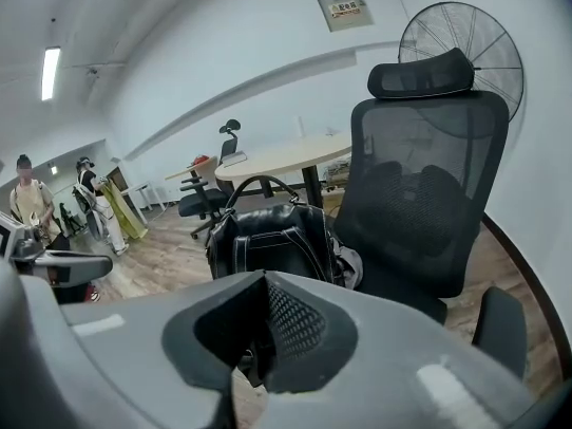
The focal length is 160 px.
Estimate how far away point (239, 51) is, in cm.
138.6
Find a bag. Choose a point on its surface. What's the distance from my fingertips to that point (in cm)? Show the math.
Where the fingertips would meet: at (255, 271), depth ≈ 10.7 cm
Bag: at (287, 238), depth ≈ 25.9 cm
Ahead = object depth - fingertip depth = 25.9 - 10.7 = 15.2 cm
Right of the fingertips ≈ 4.4 cm
Down from the fingertips ≈ 1.7 cm
Total distance = √(ahead² + right² + down²) = √(15.2² + 4.4² + 1.7²) = 15.9 cm
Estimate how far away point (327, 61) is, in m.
1.267
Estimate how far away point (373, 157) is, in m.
0.472
